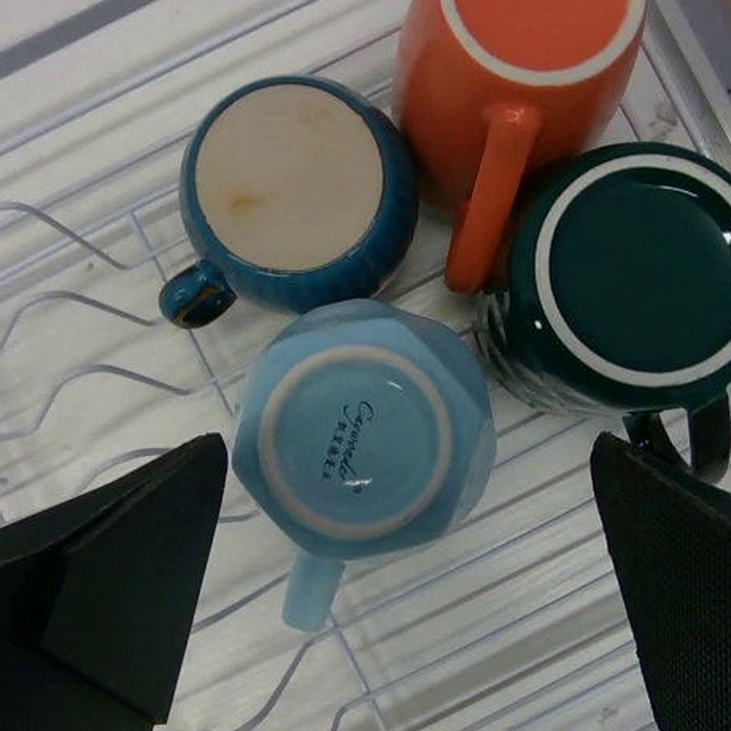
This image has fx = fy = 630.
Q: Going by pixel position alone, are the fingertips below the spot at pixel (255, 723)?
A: Nope.
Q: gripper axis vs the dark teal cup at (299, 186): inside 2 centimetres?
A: nope
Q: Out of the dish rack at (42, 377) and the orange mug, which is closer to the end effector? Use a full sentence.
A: Between the dish rack and the orange mug, the end effector is closest to the orange mug.
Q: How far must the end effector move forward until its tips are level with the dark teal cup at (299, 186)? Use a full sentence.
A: Depth-wise, along the approach, the dark teal cup at (299, 186) lies in front of the fingers by 9.4 centimetres.
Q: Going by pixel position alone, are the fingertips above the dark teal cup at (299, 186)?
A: Nope.
